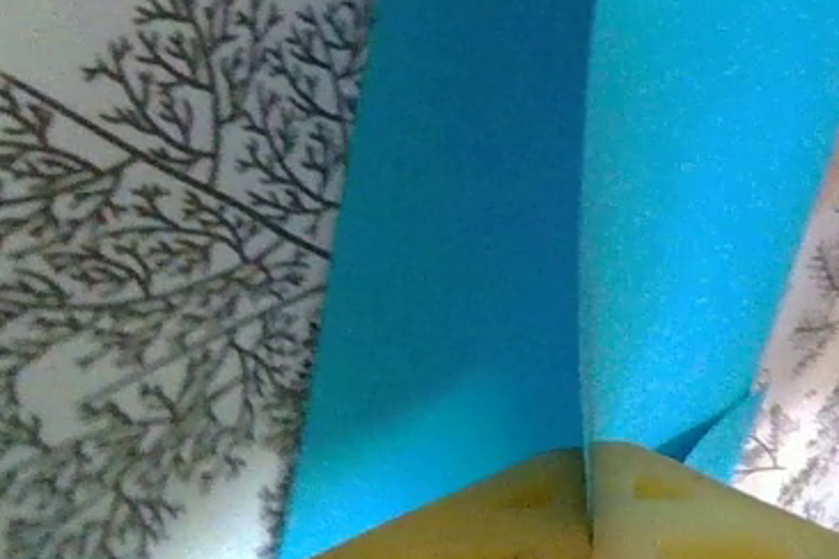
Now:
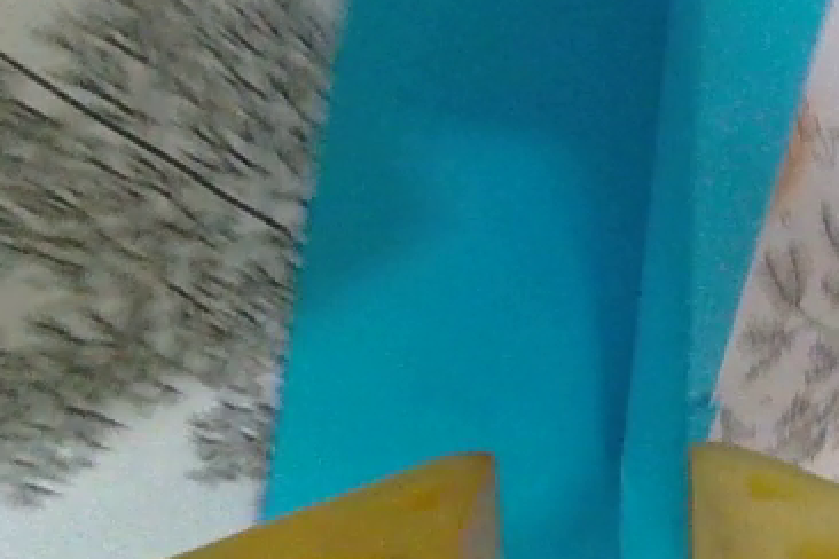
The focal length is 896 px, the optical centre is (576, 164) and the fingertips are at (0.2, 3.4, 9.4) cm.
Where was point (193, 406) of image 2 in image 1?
[261, 477]
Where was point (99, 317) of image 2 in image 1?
[157, 392]
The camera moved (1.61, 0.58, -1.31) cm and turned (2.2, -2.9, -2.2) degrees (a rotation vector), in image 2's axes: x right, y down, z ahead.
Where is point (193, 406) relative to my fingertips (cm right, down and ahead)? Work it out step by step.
Match in image 1: (261, 477)
Lens distortion: small
Corrected for the turn = (261, 477) rotated by (-2.2, 2.9, 2.2) degrees = (295, 499)
Parallax in x = 295 - 193 = 102 px
Pixels from centre = 295 - 576 = -281 px
Depth = (focal length · move right - pixels from centre · move ahead) / parallax = (896 · 1.61 - (-281) · (-1.31)) / 102 = (1442.56 - 368.11) / 102 = 1074.45 / 102 = 10.5 cm
Right of the camera = (x - centre x) · depth / focal length = (193 - 576) · 10.5 / 896 = -4.5 cm
Down from the camera = (y - centre y) · depth / focal length = (406 - 164) · 10.5 / 896 = 2.8 cm
Offset = (right, down, depth) - fingertips = (-4.5, 2.8, 10.5) - (0.2, 3.4, 9.4) = (-4.7, -0.6, 1.1) cm
If I closed now, would that point be between the fingertips? maybe
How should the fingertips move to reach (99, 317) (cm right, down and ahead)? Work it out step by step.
Match in image 1: (157, 392)
Lens distortion: small
Corrected for the turn = (157, 392) rotated by (-2.2, 2.9, 2.2) degrees = (198, 408)
Parallax in x = 198 - 99 = 99 px
Pixels from centre = 198 - 576 = -378 px
Depth = (focal length · move right - pixels from centre · move ahead) / parallax = (896 · 1.61 - (-378) · (-1.31)) / 99 = (1442.56 - 495.18) / 99 = 947.38 / 99 = 9.6 cm
Right of the camera = (x - centre x) · depth / focal length = (99 - 576) · 9.6 / 896 = -5.1 cm
Down from the camera = (y - centre y) · depth / focal length = (317 - 164) · 9.6 / 896 = 1.6 cm
Offset = (right, down, depth) - fingertips = (-5.1, 1.6, 9.6) - (0.2, 3.4, 9.4) = (-5.3, -1.8, 0.2) cm
If I closed now, would that point be between the fingertips? no
